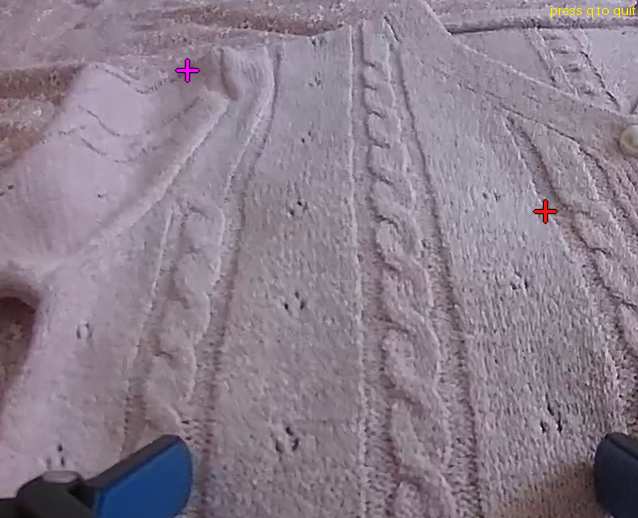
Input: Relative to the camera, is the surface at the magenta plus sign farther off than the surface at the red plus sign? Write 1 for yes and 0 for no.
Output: 1
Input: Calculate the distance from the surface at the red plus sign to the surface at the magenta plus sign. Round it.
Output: 23 cm.
